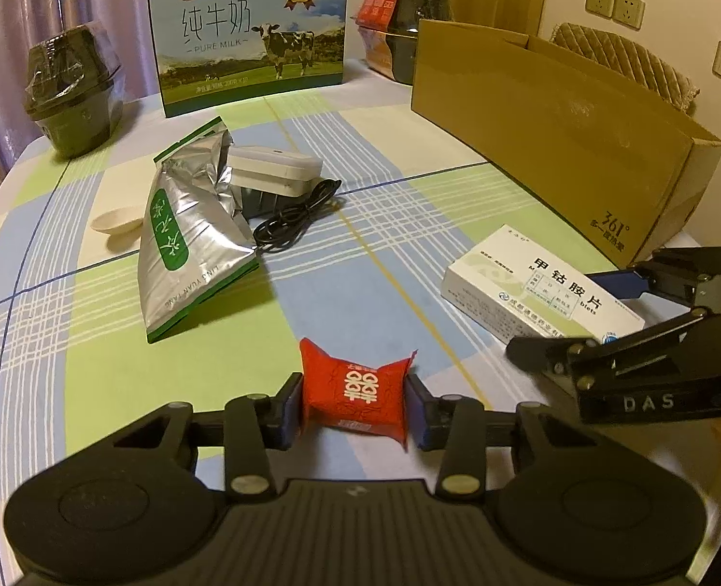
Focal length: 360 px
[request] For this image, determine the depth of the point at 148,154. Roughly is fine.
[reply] 13 in
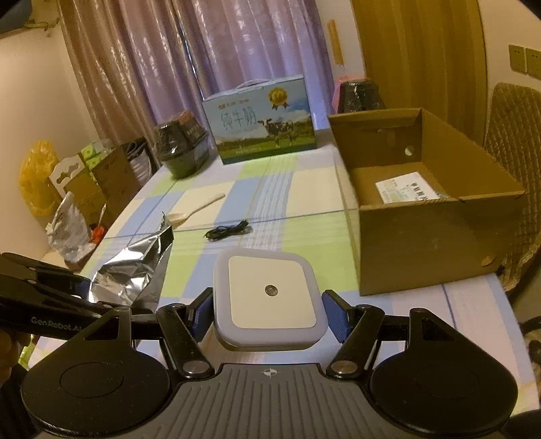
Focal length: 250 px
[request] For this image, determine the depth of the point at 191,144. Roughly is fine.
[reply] 26 in
